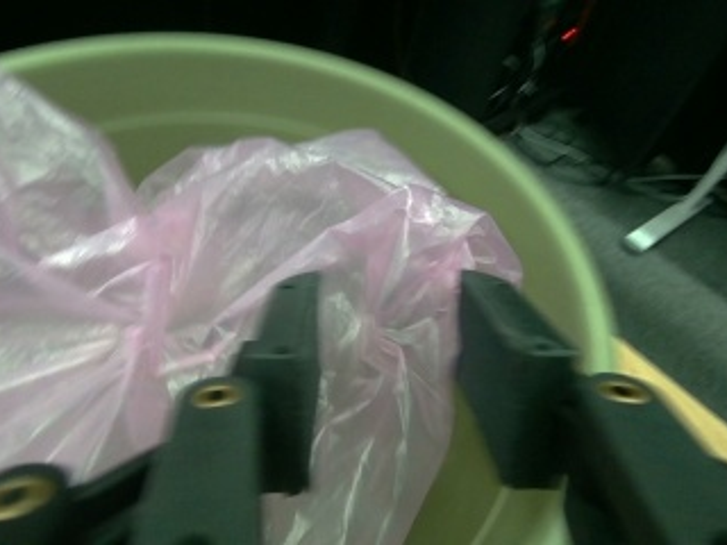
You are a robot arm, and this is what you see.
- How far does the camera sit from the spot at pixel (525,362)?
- 73 millimeters
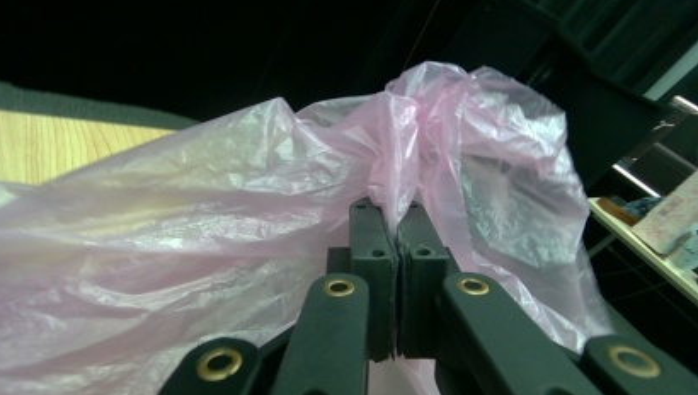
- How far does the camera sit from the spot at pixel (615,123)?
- 1473 millimeters
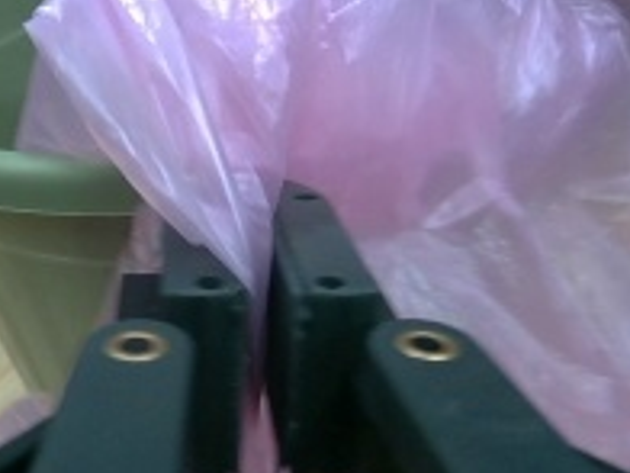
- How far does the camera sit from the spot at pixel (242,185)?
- 99 millimeters
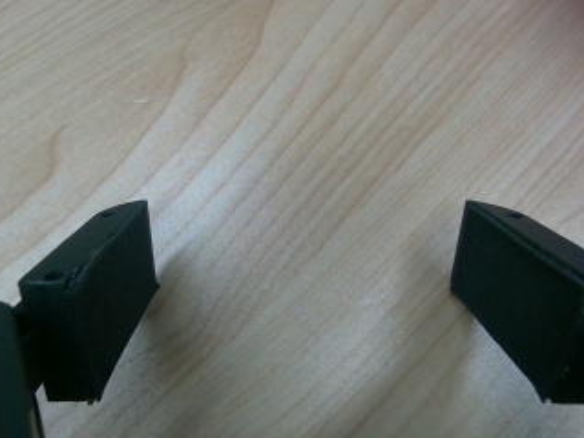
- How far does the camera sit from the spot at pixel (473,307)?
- 95 millimeters
